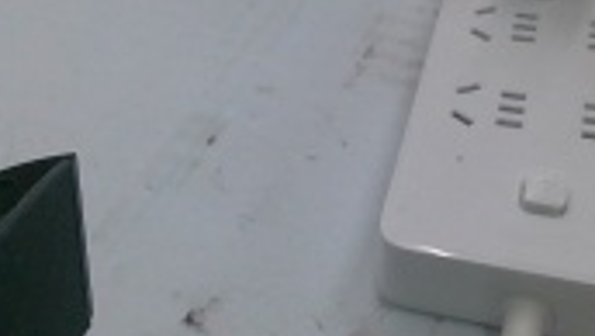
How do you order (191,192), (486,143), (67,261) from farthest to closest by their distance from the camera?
(191,192) → (486,143) → (67,261)

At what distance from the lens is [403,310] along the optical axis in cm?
22.2

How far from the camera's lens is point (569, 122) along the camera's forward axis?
0.234 metres

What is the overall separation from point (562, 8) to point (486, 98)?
6.4 centimetres

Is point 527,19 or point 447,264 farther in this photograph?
point 527,19

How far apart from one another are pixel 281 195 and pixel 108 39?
0.129 meters

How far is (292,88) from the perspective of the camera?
0.995 ft

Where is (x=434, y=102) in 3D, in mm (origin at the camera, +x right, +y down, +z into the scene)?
(45, -21, 246)

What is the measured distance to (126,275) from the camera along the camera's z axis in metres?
0.238

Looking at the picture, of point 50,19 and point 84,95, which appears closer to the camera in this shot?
point 84,95

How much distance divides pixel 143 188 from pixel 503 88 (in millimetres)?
129

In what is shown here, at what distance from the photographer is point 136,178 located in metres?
0.270

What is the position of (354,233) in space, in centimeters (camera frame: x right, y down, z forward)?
(1.9, 2.2, 24.5)

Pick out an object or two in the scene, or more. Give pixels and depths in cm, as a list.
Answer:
- strip (562, 105): 24.1 cm

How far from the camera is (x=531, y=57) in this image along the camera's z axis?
0.857 ft

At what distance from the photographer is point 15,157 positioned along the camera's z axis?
0.282 metres

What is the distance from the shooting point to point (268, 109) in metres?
0.295

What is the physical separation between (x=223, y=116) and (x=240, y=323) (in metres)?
0.098
